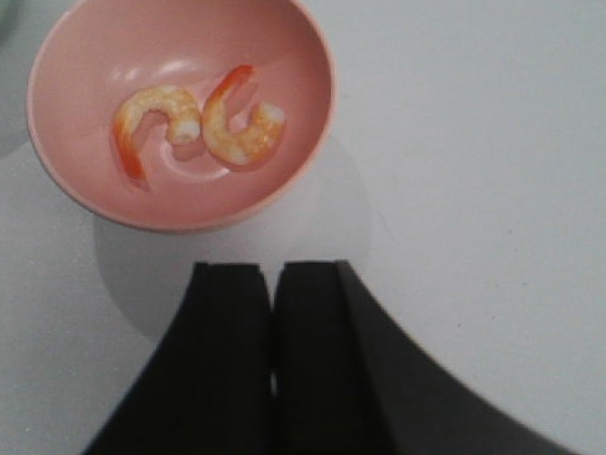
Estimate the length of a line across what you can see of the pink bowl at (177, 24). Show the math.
True span ~ 13.3 cm
Edge pixels: (27, 97), (333, 97)
Apparent span = 333 - 27 = 306 px
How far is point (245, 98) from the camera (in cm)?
31.9
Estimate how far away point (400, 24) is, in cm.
35.2
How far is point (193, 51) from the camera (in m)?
0.325
